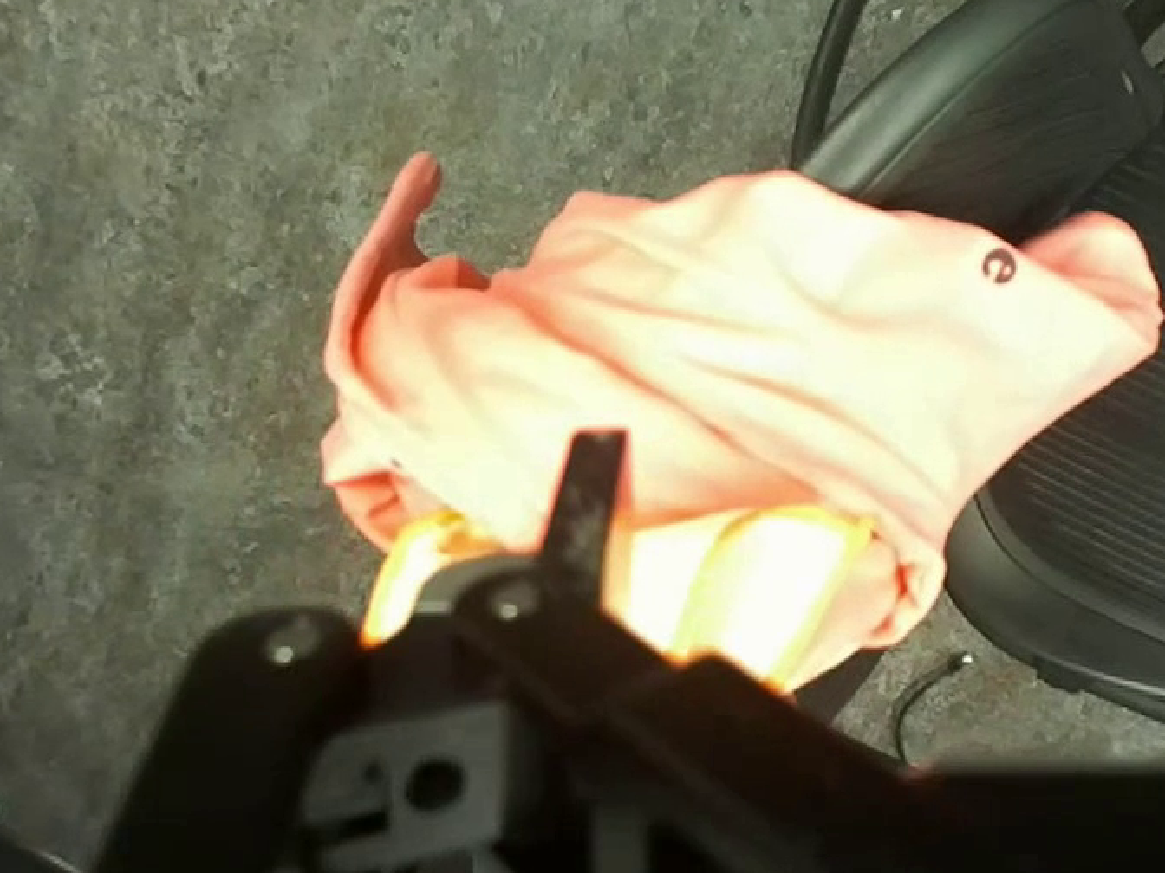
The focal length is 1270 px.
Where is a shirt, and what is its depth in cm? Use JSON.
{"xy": [784, 349], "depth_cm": 36.1}
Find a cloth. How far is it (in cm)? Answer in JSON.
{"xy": [775, 593], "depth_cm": 35.2}
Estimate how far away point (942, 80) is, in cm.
36.1
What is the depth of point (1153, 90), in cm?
58.7
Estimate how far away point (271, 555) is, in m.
1.778
